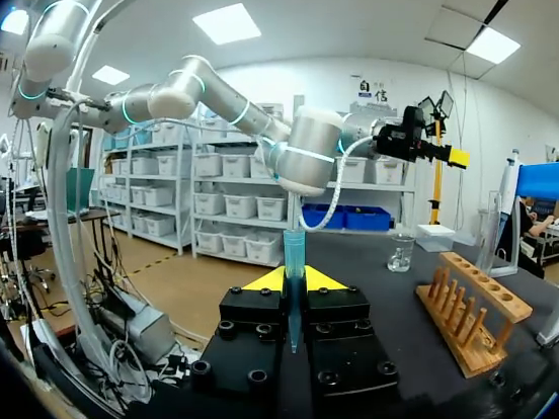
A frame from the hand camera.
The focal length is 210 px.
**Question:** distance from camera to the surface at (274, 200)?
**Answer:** approx. 6.9 ft

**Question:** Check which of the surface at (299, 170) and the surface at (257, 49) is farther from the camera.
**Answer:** the surface at (257, 49)

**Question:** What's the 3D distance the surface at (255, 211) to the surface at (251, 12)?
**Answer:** approx. 7.1 ft

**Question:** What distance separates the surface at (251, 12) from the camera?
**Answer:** approx. 4.8 ft

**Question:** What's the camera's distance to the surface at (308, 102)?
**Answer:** approx. 7.7 ft

